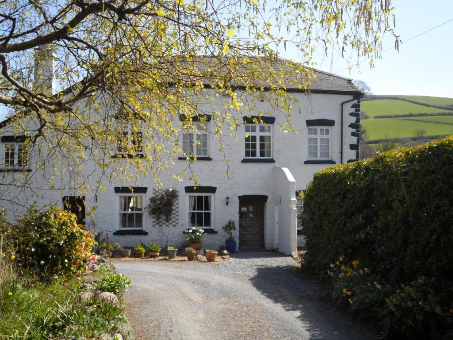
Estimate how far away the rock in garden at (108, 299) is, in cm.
644.9
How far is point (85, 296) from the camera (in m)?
6.262
